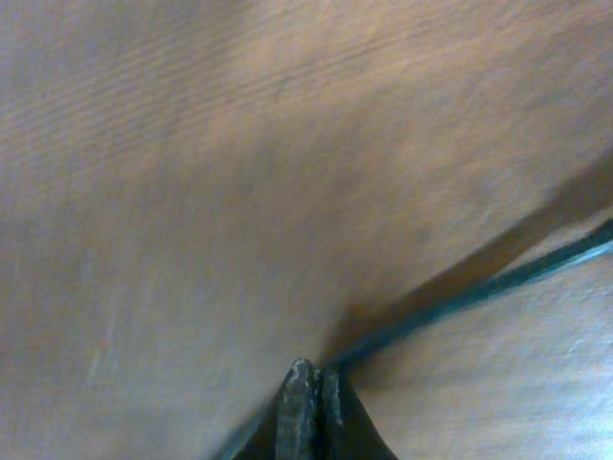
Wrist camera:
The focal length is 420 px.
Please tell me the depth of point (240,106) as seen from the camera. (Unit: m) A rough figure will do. The camera sees point (240,106) at a depth of 0.11 m.
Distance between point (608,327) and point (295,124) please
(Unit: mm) Point (608,327) and point (295,124) sit about 84 mm from each other.
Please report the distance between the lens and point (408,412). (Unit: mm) The distance from the camera to point (408,412) is 99 mm.
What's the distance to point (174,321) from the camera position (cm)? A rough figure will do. Point (174,321) has a depth from the camera of 11 cm.
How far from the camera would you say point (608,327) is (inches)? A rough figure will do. From the viewpoint of this photo, point (608,327) is 3 in away.
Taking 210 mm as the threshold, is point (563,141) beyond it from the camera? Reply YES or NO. NO
